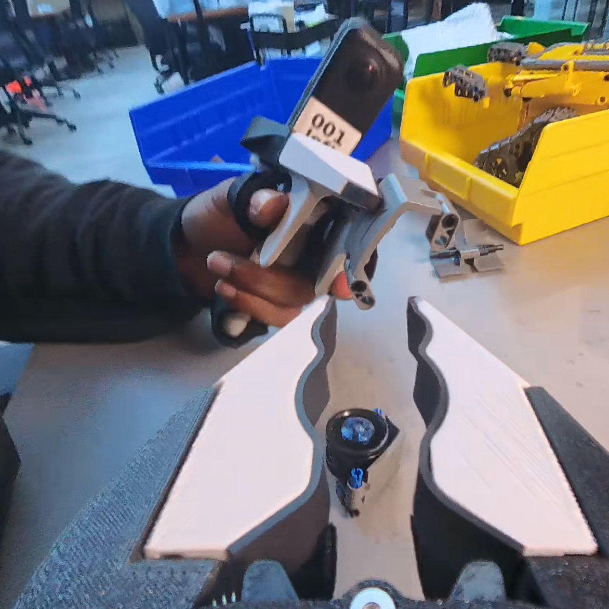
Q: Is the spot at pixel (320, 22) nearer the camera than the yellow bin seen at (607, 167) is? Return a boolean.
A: false
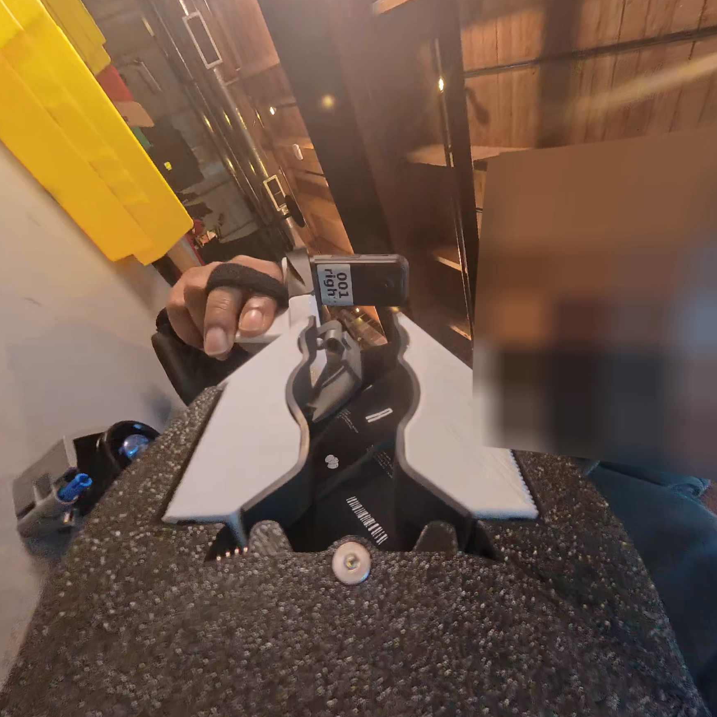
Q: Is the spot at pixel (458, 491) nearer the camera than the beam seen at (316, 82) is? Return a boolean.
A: true
